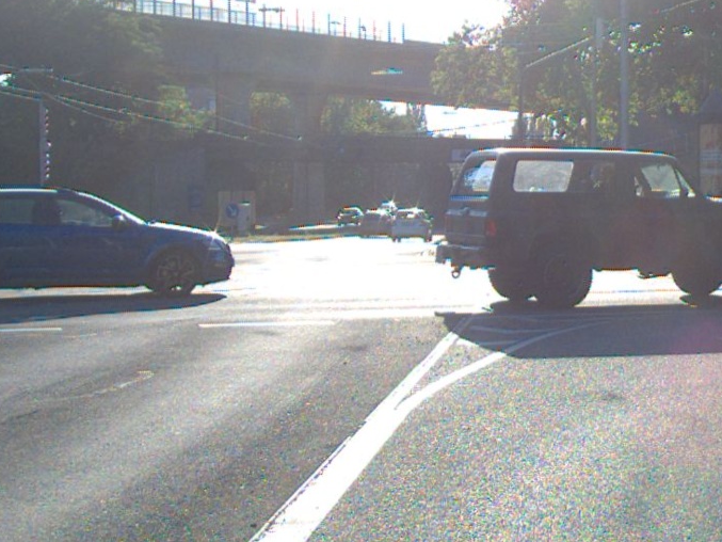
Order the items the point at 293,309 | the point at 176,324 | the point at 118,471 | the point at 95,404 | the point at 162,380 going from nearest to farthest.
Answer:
the point at 118,471 → the point at 95,404 → the point at 162,380 → the point at 176,324 → the point at 293,309

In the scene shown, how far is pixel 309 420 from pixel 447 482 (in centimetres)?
256

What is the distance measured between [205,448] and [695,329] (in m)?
9.13

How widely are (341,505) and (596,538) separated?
4.77ft

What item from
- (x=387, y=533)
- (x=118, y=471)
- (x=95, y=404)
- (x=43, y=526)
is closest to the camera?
(x=387, y=533)

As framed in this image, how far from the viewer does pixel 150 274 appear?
24429 mm

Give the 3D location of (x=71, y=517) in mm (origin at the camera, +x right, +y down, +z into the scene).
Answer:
(-1341, 1107, 8537)

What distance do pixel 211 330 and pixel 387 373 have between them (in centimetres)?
495

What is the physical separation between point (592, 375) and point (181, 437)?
4249 mm

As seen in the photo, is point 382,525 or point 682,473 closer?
point 382,525

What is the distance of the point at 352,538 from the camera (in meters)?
7.72

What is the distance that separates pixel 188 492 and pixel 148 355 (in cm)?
733

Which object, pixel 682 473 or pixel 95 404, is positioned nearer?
pixel 682 473

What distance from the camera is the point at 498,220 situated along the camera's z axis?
21.4 meters

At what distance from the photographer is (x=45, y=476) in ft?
31.5

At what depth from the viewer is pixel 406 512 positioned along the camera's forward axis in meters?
8.20

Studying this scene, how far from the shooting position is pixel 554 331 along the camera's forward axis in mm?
18309

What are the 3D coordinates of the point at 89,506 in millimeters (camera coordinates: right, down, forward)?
(-1296, 1084, 8750)

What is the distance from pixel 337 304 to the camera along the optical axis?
23.0 metres

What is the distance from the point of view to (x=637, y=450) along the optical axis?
397 inches

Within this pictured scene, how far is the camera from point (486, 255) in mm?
21446

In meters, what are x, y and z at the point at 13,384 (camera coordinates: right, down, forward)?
(-2.69, 0.84, 14.21)

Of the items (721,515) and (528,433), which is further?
(528,433)
